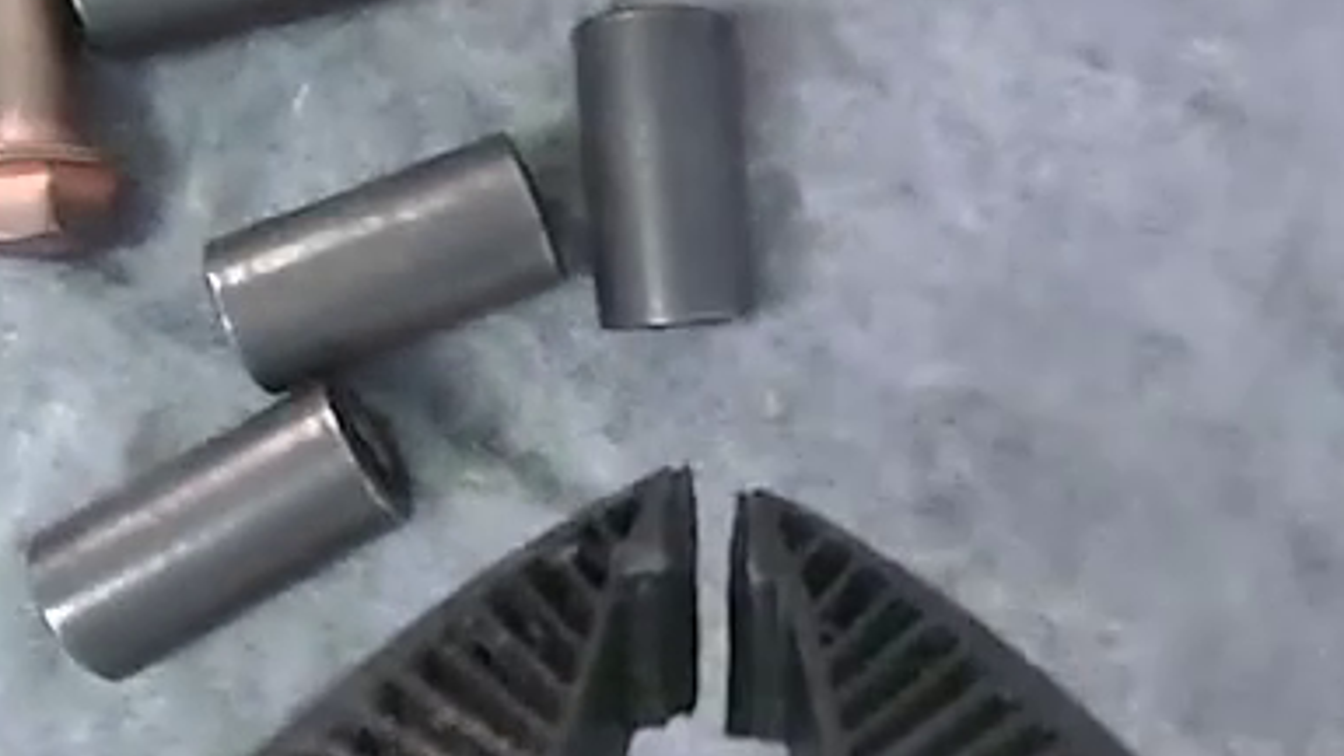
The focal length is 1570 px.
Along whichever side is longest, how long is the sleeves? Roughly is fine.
35 mm
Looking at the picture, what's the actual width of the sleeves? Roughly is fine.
17 mm
